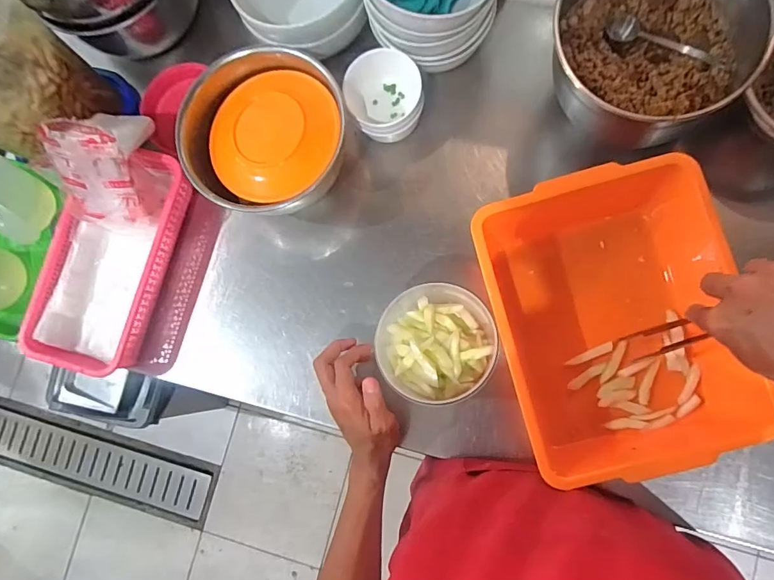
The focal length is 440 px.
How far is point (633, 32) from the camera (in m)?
0.490
